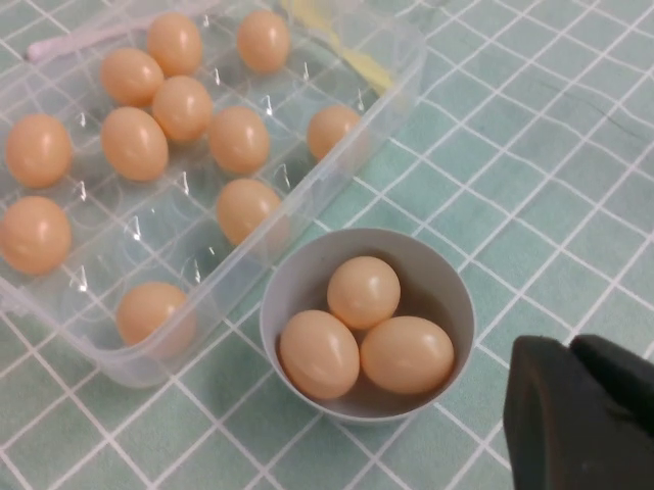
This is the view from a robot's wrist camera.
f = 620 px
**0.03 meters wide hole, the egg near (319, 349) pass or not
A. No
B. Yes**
A. No

